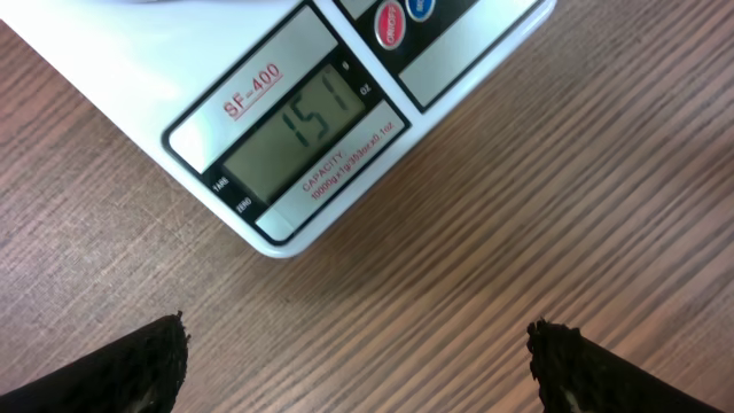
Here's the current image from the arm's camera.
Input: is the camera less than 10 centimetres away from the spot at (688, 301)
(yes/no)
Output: no
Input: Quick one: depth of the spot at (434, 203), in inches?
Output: 6.4 inches
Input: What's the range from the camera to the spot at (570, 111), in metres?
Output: 0.164 metres
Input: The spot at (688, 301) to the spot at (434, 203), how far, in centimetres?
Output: 14.9 centimetres
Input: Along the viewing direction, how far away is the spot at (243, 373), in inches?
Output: 6.4 inches
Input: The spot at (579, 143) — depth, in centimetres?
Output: 16.7 centimetres
